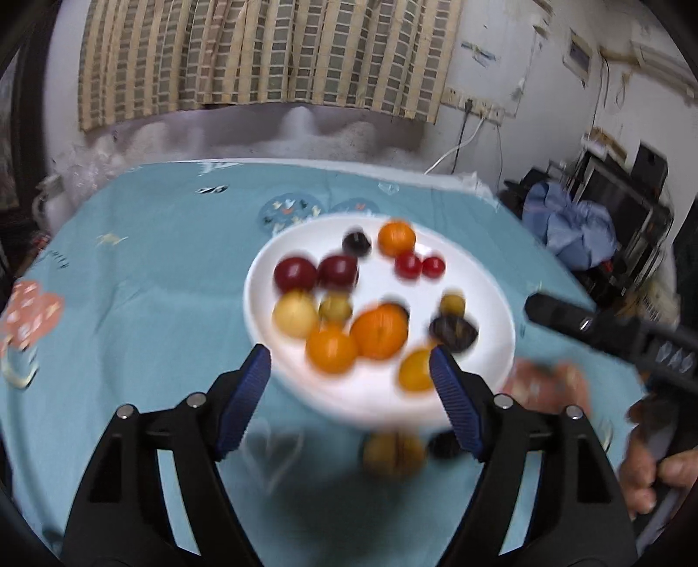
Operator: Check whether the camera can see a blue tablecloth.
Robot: yes
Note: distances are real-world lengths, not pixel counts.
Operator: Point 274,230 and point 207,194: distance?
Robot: 14.6 cm
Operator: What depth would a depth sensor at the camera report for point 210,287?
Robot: 23.8 cm
